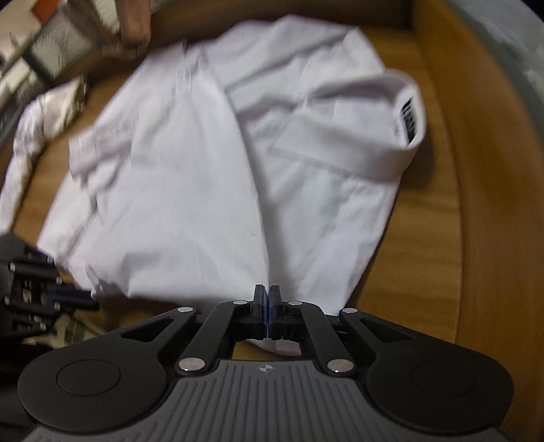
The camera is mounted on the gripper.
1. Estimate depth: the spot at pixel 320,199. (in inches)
8.8 inches
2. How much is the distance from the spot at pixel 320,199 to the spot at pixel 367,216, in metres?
0.045 metres
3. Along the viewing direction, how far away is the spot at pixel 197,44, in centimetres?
42.2 centimetres
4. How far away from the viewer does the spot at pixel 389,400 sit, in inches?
1.7 inches
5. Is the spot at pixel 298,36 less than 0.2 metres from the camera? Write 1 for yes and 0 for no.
0
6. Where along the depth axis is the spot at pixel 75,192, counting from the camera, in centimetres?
35.1 centimetres
